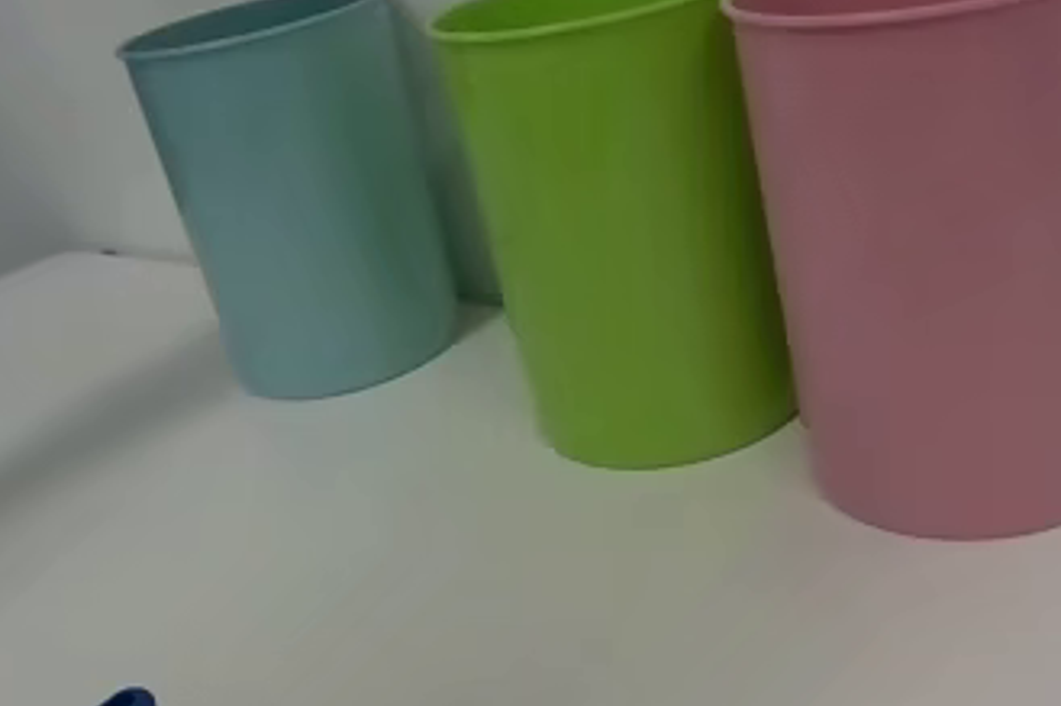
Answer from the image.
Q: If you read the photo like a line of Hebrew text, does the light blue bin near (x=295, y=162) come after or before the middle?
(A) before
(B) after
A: (B) after
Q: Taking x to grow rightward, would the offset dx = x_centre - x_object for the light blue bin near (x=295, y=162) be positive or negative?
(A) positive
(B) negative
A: (A) positive
